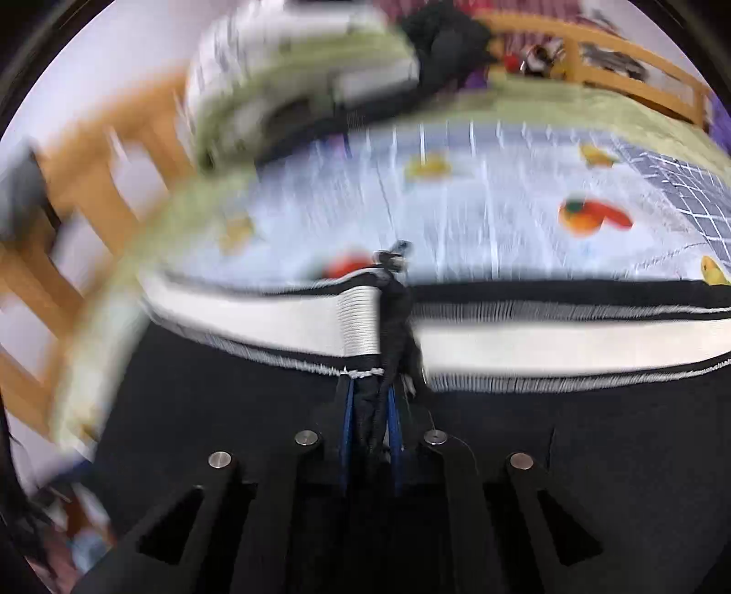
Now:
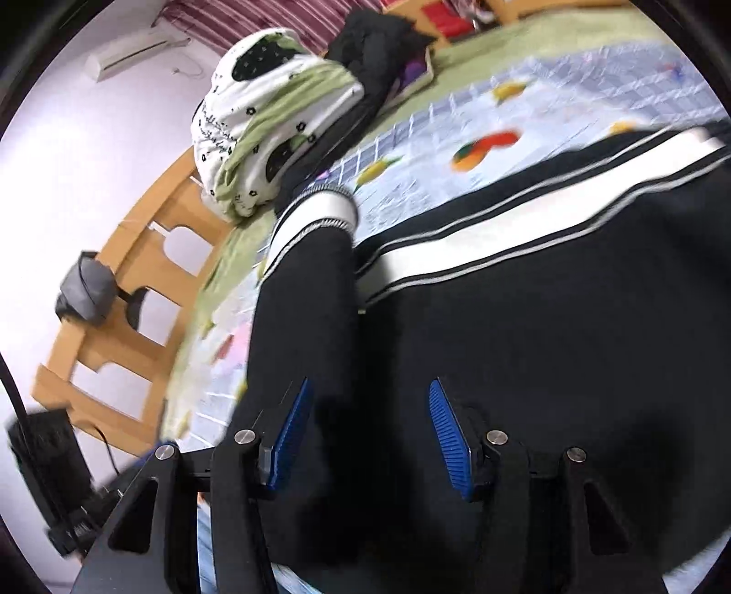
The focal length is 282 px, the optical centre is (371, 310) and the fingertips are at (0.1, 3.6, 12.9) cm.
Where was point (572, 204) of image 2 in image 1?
[700, 340]
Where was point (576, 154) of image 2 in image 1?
[705, 287]
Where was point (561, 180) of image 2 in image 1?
[697, 312]
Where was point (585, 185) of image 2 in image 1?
[712, 325]
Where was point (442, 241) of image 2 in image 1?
[581, 326]
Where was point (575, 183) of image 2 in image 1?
[706, 320]
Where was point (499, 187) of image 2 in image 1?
[645, 291]
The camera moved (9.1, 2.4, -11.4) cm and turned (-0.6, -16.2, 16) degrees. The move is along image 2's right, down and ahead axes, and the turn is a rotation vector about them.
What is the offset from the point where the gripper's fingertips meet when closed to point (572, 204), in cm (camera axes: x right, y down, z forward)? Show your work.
Match in image 1: (700, 340)
Lens distortion: too large to triangulate
Depth ≈ 13.5 cm
Right of the camera ≈ 12.7 cm
Down from the camera ≈ -6.7 cm
Offset = (right, down, depth) - fingertips = (12.7, -6.7, 13.5) - (0.1, 3.6, 12.9) = (12.6, -10.3, 0.6) cm
Between the fingers? no
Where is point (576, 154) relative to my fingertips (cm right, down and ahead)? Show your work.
Match in image 1: (705, 287)
Lens distortion: too large to triangulate
Depth ≈ 13.9 cm
Right of the camera ≈ 14.8 cm
Down from the camera ≈ -11.3 cm
Offset = (right, down, depth) - fingertips = (14.8, -11.3, 13.9) - (0.1, 3.6, 12.9) = (14.7, -14.9, 1.0) cm
Between the fingers? no
